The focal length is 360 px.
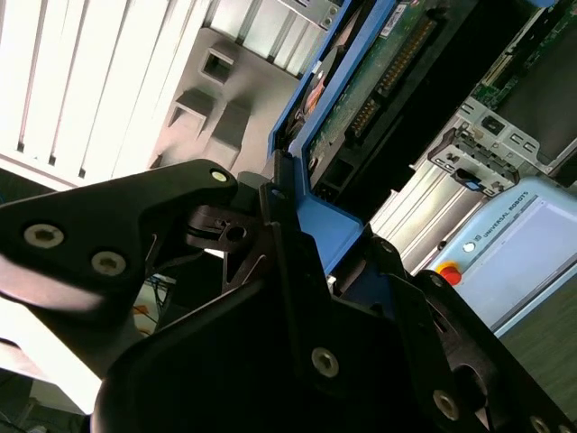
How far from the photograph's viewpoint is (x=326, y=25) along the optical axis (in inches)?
9.49

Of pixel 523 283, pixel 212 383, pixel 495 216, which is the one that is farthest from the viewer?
pixel 523 283

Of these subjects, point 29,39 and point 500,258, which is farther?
point 500,258

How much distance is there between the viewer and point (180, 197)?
0.308 ft

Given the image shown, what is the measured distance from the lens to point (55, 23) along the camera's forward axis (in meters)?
0.391

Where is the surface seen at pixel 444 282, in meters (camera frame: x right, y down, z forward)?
(0.054, 0.023, 0.122)

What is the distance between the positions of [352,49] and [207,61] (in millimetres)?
263

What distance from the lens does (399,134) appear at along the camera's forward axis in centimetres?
11.9

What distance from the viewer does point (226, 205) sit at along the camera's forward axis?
0.109 m

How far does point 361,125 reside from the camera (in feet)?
0.405

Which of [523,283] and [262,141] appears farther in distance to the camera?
[523,283]

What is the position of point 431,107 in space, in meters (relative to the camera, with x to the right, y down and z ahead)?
(0.046, -0.034, 0.114)

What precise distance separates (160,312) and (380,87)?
1.471m

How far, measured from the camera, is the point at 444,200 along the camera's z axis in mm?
514

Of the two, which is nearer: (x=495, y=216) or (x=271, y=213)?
(x=271, y=213)

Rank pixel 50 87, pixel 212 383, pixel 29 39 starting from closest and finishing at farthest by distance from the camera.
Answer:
pixel 212 383
pixel 29 39
pixel 50 87

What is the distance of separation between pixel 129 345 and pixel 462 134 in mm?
344

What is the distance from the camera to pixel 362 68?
139 mm

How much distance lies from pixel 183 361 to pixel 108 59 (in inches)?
17.66

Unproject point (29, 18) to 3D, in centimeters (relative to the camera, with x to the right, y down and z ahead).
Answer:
(-28.5, -21.6, 38.9)

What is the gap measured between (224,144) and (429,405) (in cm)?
27.7

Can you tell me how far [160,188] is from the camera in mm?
93

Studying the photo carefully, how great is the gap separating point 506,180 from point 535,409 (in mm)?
316
